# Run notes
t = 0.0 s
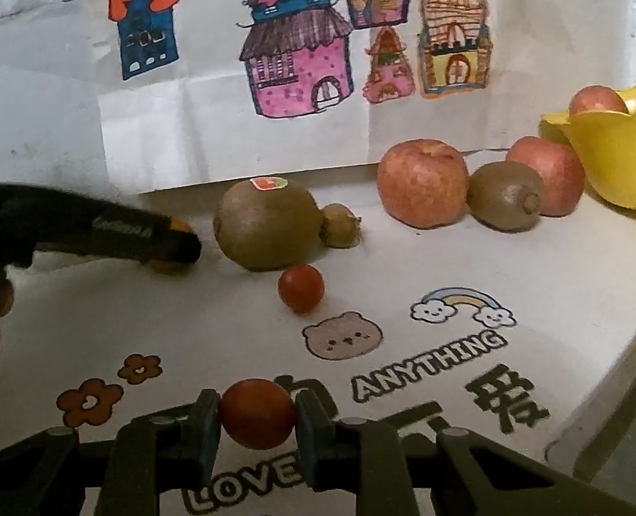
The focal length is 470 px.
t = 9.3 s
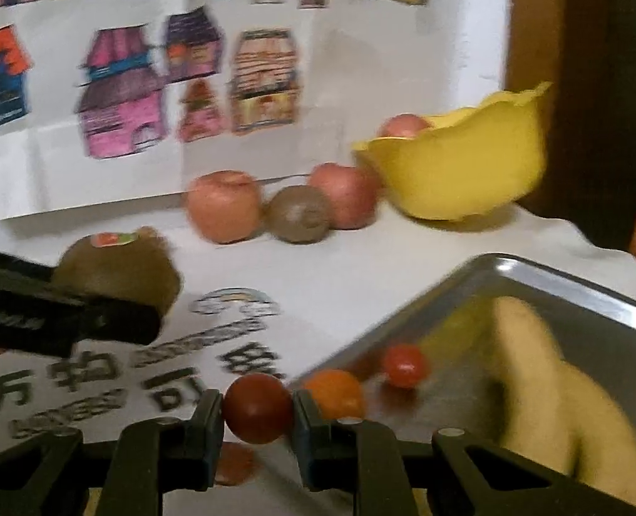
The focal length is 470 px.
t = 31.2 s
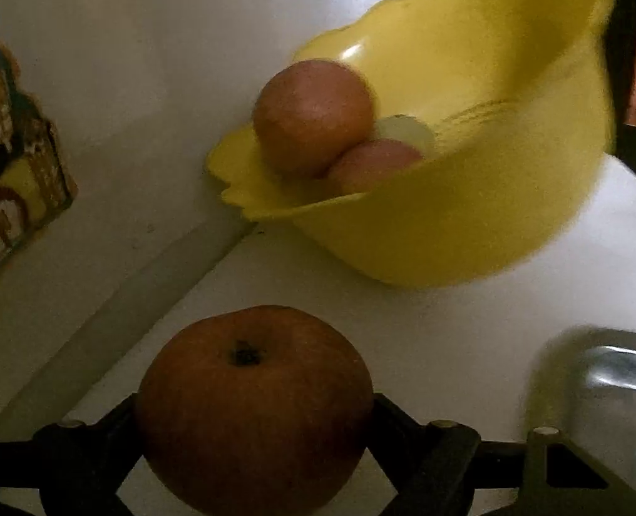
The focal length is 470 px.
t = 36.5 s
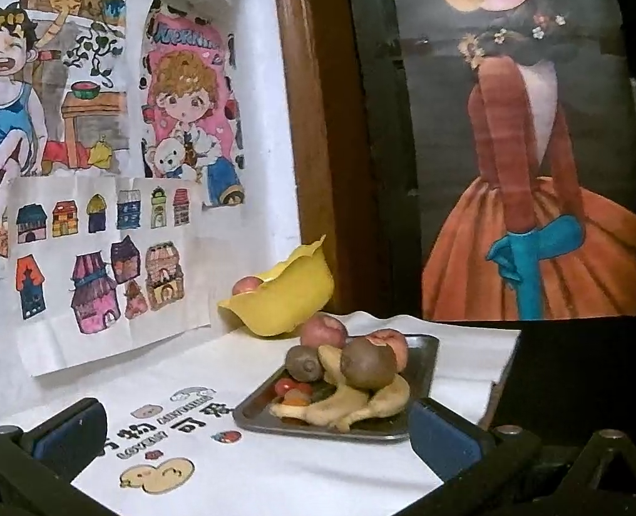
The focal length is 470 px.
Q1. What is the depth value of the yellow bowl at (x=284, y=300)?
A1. about 74.2 cm

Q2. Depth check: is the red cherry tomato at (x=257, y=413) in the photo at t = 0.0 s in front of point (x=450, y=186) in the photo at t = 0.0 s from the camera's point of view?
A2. yes

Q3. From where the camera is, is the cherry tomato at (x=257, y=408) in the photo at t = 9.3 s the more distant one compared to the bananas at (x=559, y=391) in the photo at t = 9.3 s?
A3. no

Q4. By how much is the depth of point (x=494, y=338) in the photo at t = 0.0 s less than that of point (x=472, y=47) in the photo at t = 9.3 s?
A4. 34.7 cm

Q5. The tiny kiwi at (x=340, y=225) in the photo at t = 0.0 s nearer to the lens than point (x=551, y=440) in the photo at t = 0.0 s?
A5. no

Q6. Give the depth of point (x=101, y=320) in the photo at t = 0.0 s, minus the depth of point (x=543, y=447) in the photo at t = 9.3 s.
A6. 6.4 cm

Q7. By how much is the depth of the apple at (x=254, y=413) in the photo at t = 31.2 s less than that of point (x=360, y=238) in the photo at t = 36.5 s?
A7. 94.3 cm

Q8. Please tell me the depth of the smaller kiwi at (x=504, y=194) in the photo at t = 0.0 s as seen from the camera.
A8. about 30.8 cm

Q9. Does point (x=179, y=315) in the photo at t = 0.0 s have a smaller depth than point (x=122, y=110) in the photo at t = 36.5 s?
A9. yes

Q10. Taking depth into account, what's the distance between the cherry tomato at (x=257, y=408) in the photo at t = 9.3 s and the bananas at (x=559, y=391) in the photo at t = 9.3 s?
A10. about 15.6 cm

